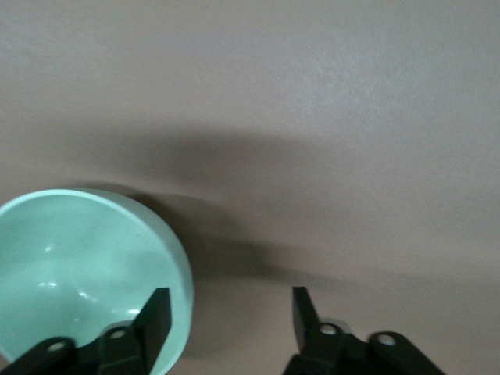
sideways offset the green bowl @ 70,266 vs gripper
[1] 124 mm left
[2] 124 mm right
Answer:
1
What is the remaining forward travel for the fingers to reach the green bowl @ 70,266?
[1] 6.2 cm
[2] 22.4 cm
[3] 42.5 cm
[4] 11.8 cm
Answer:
1
